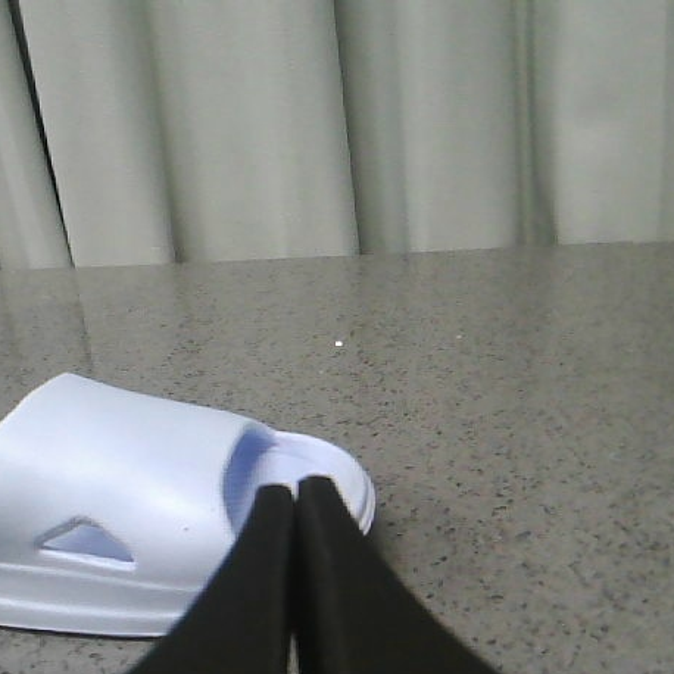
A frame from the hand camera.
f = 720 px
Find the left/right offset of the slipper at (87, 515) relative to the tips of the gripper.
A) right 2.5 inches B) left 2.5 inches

B

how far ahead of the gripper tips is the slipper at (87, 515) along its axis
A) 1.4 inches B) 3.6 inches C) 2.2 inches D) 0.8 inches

B

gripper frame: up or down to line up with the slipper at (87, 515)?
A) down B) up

A

